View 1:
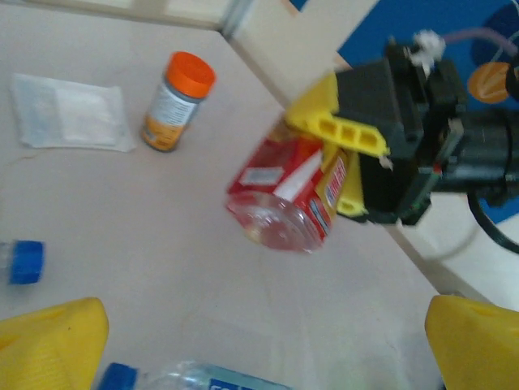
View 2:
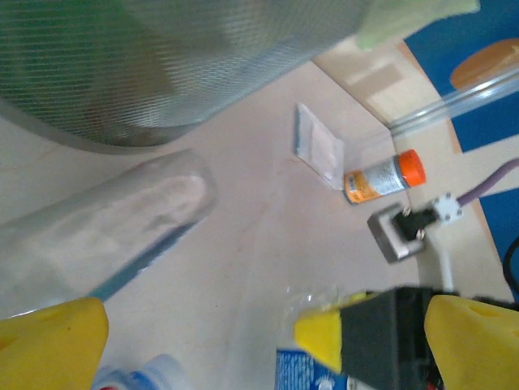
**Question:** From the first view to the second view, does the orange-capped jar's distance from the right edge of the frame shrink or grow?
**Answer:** Shrink

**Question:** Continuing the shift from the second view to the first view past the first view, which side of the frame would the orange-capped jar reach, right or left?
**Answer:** Left

